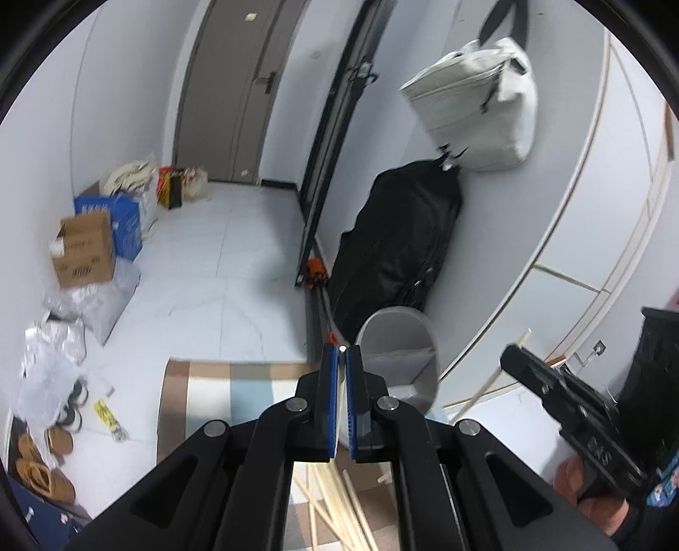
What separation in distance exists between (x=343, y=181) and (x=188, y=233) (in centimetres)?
93.3

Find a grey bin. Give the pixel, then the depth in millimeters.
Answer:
[403,352], 289 millimeters

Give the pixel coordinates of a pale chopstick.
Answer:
(340, 402)

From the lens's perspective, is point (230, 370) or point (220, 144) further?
point (220, 144)

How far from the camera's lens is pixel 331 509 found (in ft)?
0.766

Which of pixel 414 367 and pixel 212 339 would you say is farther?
pixel 212 339

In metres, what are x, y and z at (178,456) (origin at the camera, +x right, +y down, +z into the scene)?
(-0.042, 0.043, 0.048)

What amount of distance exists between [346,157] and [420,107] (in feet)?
3.033

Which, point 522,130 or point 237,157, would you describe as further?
point 237,157

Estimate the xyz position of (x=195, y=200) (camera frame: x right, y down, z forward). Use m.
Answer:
(-1.061, -0.660, 1.642)

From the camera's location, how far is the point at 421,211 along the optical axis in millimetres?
447

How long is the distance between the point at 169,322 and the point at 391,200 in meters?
0.884

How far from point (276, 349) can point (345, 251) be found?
0.469 m

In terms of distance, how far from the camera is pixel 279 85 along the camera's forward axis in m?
1.671

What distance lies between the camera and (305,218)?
6.135 feet

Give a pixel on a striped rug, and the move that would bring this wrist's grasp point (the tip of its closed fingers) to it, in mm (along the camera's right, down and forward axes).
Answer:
[229, 394], offset (-153, 114, 195)

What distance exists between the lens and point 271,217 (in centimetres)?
175.6

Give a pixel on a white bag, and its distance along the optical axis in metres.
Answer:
[475,101], 0.269 metres

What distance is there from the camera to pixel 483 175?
43.6cm

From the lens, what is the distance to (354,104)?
73.9cm

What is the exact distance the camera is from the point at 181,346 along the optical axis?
31.07 inches

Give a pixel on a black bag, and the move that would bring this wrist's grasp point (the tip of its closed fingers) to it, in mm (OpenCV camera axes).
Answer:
(403, 241), offset (121, -124, 341)
